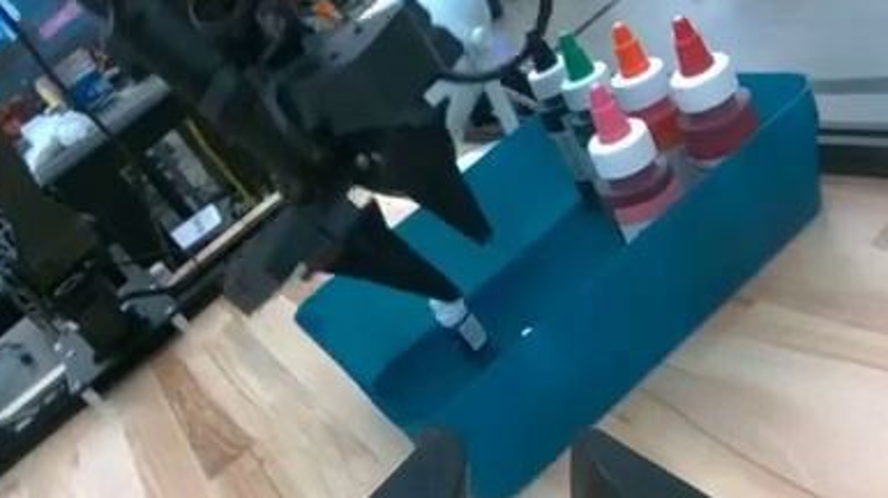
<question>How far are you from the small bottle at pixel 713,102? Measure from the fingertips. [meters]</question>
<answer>Around 0.279m.</answer>
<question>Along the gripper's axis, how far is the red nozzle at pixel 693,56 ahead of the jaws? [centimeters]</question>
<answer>Around 26.2cm.</answer>
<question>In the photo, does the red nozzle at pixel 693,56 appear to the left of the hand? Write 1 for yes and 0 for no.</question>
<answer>0</answer>
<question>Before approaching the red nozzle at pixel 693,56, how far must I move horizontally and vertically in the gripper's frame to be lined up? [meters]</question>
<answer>0.099m to the right, then 0.053m up.</answer>
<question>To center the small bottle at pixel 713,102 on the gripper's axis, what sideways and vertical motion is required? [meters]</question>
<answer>0.108m to the right, then 0.033m up.</answer>
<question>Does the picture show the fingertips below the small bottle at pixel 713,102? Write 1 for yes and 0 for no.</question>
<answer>1.</answer>
